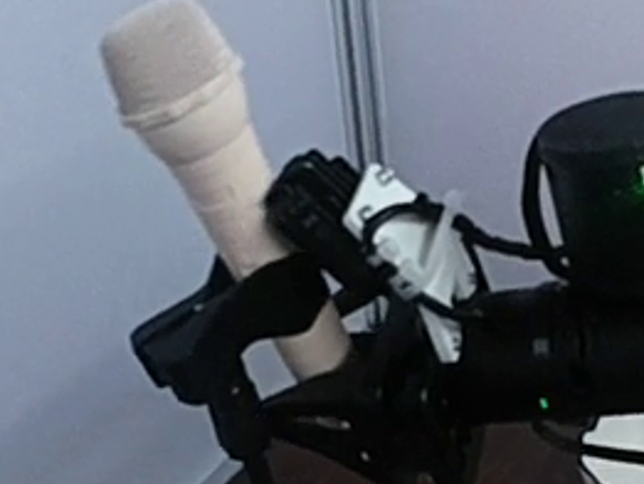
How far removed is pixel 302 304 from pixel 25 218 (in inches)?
12.01

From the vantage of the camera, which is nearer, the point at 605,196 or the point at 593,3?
the point at 605,196

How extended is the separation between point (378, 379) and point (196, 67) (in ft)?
0.446

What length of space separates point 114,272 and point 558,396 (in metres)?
0.426

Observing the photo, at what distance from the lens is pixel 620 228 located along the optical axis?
0.265 metres

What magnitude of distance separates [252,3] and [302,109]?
0.130 m

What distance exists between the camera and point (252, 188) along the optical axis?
1.040 ft

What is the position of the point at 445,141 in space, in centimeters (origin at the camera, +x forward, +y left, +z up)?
(89.1, -13.3, 10.9)

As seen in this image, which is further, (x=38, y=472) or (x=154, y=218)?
(x=154, y=218)

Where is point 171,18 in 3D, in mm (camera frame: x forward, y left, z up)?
(286, 54, 79)

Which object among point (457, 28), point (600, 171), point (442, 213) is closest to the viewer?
point (600, 171)

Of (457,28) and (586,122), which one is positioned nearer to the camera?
(586,122)

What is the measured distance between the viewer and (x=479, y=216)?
90.4 cm

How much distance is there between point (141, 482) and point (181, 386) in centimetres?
37.6

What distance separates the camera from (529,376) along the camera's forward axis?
309 mm

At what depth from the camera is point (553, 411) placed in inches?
12.17

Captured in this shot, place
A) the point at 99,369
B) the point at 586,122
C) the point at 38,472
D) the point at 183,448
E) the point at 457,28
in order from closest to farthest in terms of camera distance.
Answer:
the point at 586,122 < the point at 38,472 < the point at 99,369 < the point at 183,448 < the point at 457,28

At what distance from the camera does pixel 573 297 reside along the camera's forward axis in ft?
1.011

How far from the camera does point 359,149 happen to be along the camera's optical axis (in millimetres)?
924

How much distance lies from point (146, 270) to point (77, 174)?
10.9 cm

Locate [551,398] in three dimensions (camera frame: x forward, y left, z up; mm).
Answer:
(307, -88, -60)

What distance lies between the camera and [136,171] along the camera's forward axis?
0.657m

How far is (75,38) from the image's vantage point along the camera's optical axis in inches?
23.22
